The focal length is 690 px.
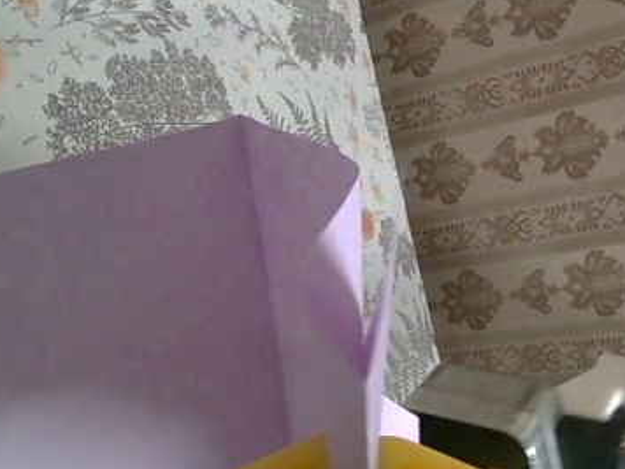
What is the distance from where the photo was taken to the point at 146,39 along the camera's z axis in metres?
0.406

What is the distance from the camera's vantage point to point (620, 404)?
0.183 metres

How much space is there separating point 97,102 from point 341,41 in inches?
12.45

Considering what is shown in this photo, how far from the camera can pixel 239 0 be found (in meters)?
0.496

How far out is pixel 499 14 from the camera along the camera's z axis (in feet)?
2.220

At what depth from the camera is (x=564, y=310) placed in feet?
2.265

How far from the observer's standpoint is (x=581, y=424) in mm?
178

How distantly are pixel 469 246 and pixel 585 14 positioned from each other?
0.851ft

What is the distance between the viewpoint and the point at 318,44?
1.933 ft

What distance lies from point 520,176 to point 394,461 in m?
0.649

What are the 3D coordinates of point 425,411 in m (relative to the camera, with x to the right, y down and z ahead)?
(0.032, 0.049, 0.190)

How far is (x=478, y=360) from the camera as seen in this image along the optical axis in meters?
0.748

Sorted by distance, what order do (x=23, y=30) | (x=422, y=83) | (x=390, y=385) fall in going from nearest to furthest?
(x=23, y=30) < (x=390, y=385) < (x=422, y=83)

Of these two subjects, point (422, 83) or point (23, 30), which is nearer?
point (23, 30)

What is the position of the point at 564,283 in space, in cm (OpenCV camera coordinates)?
(25.7, 5.0, 68.6)

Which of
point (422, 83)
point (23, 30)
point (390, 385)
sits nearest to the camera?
point (23, 30)

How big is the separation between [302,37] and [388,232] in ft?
0.647

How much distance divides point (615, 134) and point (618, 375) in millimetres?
512

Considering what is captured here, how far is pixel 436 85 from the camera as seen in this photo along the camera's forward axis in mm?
721

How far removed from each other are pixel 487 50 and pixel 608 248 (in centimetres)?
23.4

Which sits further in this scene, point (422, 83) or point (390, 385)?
point (422, 83)

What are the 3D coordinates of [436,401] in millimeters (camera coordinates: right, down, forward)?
(35, 47, 191)
